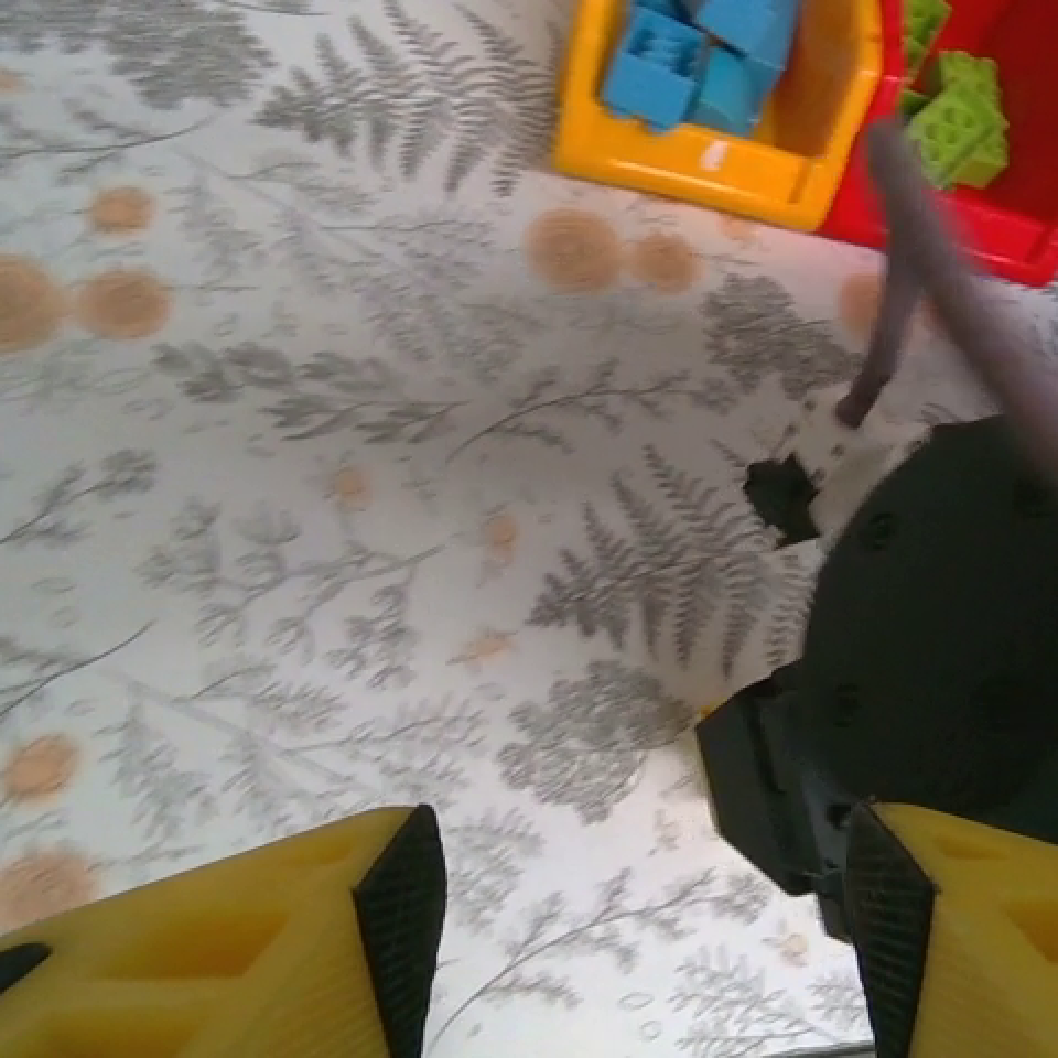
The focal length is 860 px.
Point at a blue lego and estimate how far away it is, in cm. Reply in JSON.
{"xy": [657, 65], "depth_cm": 33.6}
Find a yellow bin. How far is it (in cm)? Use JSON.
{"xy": [776, 177], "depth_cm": 36.1}
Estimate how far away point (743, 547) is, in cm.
35.8
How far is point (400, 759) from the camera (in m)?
0.300
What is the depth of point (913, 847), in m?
0.077
